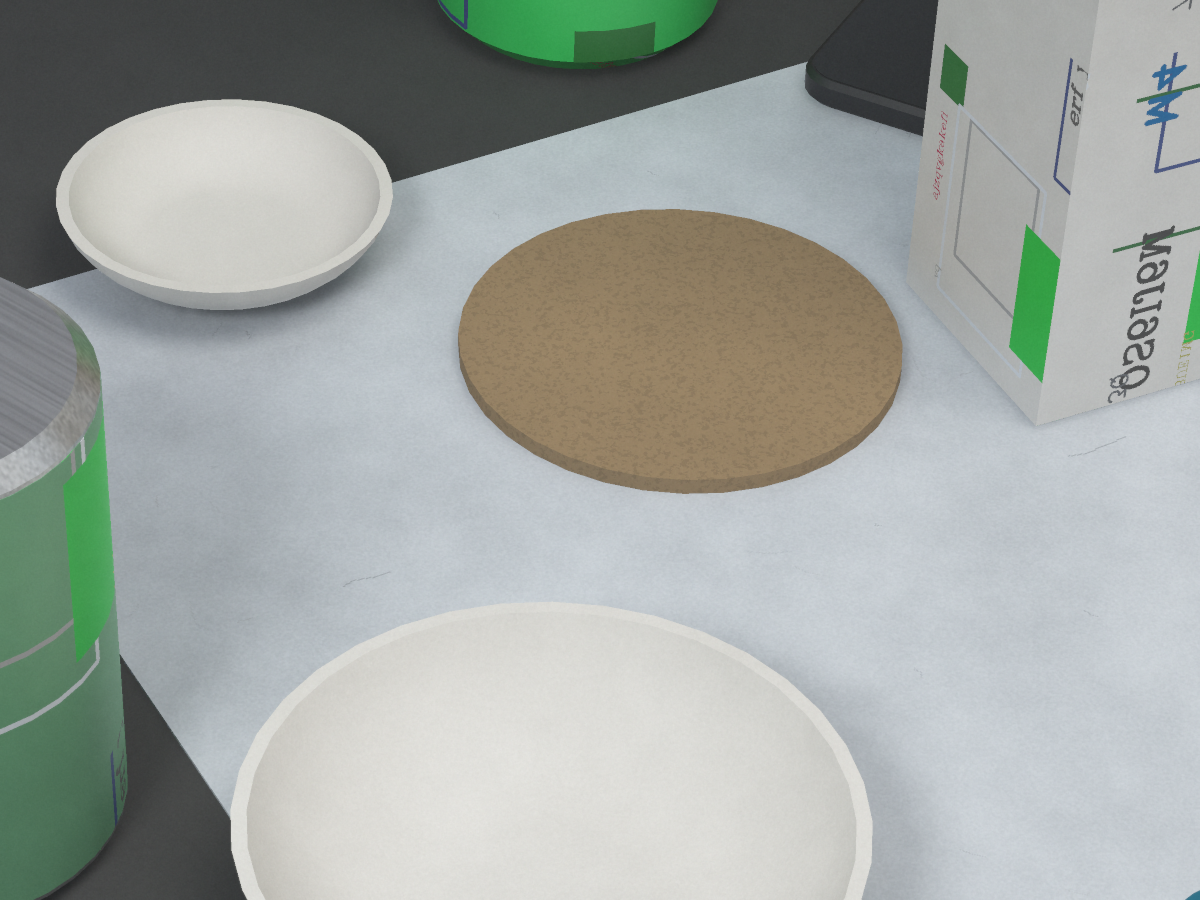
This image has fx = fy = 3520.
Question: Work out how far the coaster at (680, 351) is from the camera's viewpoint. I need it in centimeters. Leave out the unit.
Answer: 81.7

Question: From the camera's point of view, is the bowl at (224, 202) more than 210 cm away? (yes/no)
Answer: no

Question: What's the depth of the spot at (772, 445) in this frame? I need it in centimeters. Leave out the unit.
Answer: 79.1

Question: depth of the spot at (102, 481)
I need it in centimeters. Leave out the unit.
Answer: 64.4

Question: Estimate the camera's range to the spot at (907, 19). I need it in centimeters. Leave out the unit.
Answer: 92.4

